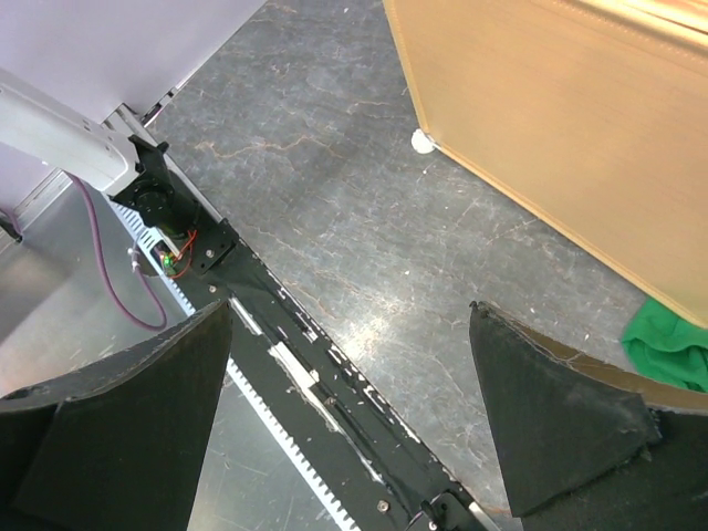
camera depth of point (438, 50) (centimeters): 37.8
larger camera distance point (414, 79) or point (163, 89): point (163, 89)
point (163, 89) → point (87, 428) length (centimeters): 90.3
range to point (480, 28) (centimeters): 31.1
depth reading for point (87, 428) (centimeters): 7.0
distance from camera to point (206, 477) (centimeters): 52.5
